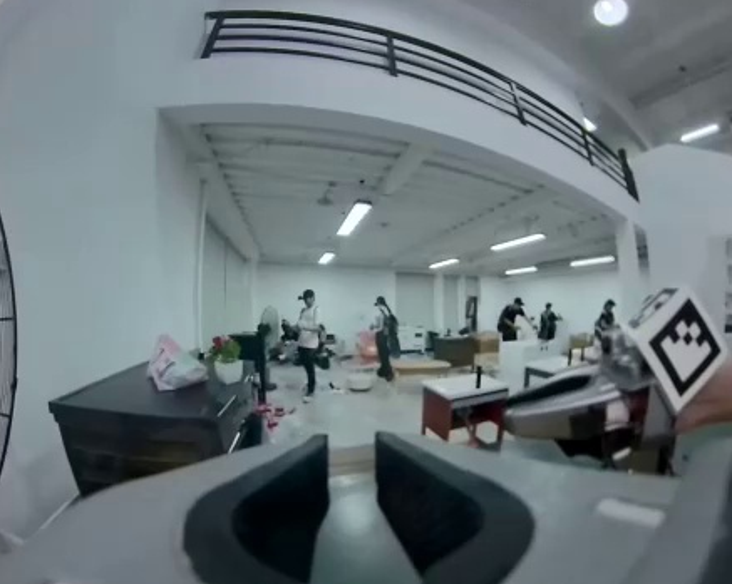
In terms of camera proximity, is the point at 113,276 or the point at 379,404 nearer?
the point at 113,276

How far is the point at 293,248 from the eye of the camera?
533.8 cm

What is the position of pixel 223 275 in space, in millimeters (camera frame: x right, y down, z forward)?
(-2318, -302, 3738)

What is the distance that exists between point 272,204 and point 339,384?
3.098 m

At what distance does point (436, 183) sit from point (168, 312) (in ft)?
10.122

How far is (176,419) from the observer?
1.371ft

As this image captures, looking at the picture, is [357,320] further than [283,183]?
Yes

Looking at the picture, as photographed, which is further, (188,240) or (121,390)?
(188,240)

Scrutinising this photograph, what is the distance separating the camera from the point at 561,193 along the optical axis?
7.803ft

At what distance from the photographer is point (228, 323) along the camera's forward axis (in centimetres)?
389.4

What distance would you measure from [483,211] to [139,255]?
4.192 metres

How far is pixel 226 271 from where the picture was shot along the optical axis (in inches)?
154.04

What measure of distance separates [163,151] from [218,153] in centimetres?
85.7

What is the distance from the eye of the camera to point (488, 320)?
5.507m

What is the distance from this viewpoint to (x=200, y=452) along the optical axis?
42.4cm

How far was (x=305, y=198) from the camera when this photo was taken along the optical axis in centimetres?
331.2

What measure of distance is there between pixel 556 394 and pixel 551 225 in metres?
5.011

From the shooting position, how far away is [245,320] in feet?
16.232

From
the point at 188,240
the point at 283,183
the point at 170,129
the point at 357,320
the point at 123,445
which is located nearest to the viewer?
the point at 123,445

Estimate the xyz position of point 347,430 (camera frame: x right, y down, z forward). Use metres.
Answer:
(-0.174, 1.461, 2.407)

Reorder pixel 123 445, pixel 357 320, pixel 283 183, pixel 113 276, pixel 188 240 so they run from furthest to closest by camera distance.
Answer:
pixel 357 320 > pixel 283 183 > pixel 188 240 > pixel 113 276 > pixel 123 445

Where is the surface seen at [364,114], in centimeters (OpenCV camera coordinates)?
(0.8, -119.6, 151.9)

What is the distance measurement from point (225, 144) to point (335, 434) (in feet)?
10.042
